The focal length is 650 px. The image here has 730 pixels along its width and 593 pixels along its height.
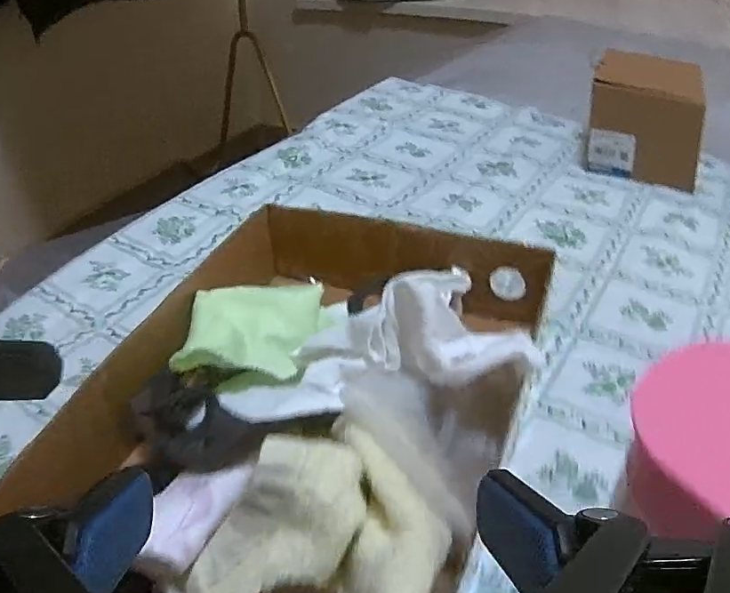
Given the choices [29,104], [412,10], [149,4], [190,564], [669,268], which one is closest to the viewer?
[190,564]

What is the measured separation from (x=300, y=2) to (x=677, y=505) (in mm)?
1826

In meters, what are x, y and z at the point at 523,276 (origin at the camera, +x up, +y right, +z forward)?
(0.013, 0.107, 0.440)

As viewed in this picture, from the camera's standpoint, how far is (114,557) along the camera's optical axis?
9.8cm

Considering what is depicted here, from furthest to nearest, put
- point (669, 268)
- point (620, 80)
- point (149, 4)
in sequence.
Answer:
1. point (149, 4)
2. point (620, 80)
3. point (669, 268)

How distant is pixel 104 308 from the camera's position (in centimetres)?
49.8

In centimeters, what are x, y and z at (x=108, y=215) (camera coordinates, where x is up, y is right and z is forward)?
(21.0, -64.8, 160.0)

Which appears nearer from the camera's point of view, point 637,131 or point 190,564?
point 190,564

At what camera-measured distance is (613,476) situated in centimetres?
35.1

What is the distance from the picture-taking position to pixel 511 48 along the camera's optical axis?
3.615 feet

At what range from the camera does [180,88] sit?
5.425ft

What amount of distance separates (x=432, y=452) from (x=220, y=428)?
0.099 metres

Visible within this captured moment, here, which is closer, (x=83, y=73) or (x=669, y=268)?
(x=669, y=268)

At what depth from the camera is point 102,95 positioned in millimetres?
1475

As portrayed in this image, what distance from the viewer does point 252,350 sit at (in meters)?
0.377

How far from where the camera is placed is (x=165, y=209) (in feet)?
2.056

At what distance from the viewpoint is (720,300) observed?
48.3 centimetres

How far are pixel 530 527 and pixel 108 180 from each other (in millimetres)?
1659

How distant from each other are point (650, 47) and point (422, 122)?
0.642m

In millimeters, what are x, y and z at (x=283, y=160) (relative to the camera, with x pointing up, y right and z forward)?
(146, -86, 700)

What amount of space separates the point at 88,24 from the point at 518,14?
39.96 inches

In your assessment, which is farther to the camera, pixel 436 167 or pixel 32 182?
pixel 32 182

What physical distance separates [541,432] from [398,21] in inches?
58.31
